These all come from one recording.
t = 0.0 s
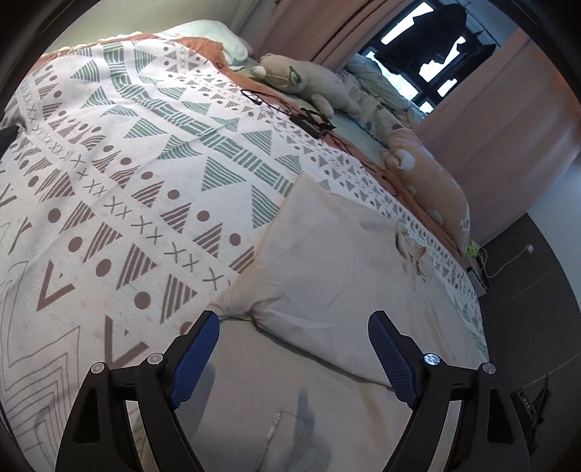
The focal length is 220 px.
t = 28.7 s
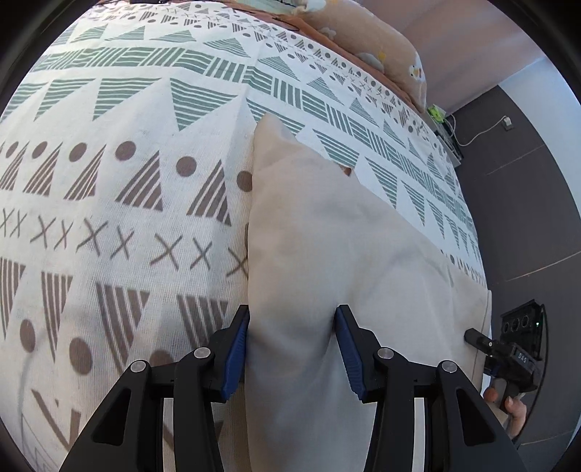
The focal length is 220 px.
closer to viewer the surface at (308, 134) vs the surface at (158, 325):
surface at (158, 325)
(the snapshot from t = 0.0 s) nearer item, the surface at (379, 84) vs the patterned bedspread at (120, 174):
patterned bedspread at (120, 174)
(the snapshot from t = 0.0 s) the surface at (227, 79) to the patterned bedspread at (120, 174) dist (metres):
0.506
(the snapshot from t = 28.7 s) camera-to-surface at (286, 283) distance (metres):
0.117
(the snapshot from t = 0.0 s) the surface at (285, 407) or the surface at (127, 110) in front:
surface at (285, 407)
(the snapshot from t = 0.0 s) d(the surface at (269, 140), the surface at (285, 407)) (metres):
0.436
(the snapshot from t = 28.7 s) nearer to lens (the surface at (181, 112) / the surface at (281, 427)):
surface at (281, 427)
